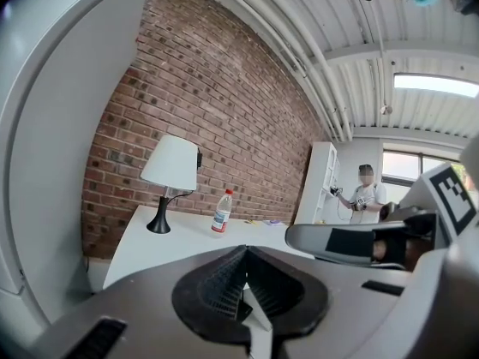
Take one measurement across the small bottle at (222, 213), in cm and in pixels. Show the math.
Actual size ≈ 19.3 cm
Edge pixels: (217, 232), (229, 190)
Apparent size = √((229 − 217)² + (232 − 190)²) = 44 px
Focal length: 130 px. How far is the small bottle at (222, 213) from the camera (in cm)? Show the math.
Depth = focal length × actual size ÷ apparent size = 130 × 19.3 ÷ 44 = 57.0 cm
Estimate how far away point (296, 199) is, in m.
1.78
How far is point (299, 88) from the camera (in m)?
1.49
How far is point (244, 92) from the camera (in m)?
0.95
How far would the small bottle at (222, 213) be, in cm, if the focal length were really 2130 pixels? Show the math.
Depth = focal length × actual size ÷ apparent size = 2130 × 19.3 ÷ 44 = 934.3 cm
